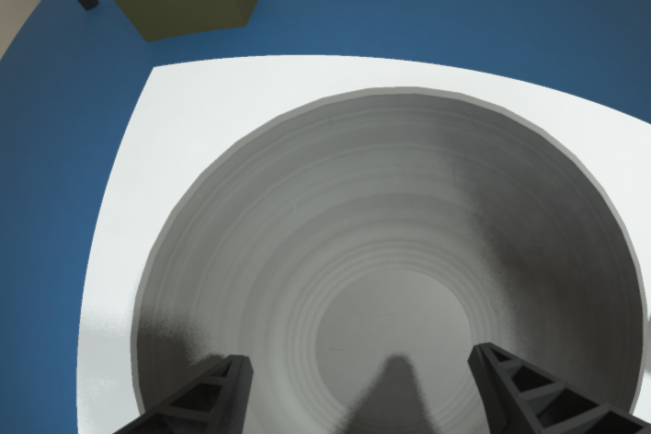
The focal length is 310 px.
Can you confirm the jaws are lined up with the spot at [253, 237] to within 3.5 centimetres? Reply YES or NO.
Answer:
NO
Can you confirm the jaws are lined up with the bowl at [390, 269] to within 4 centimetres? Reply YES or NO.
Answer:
YES
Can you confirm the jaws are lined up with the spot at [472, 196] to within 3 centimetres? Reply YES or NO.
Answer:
NO
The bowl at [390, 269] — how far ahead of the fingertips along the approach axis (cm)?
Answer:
4.9 centimetres
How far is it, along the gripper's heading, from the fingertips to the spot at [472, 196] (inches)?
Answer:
1.9 inches
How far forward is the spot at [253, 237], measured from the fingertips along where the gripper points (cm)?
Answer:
4.2 centimetres
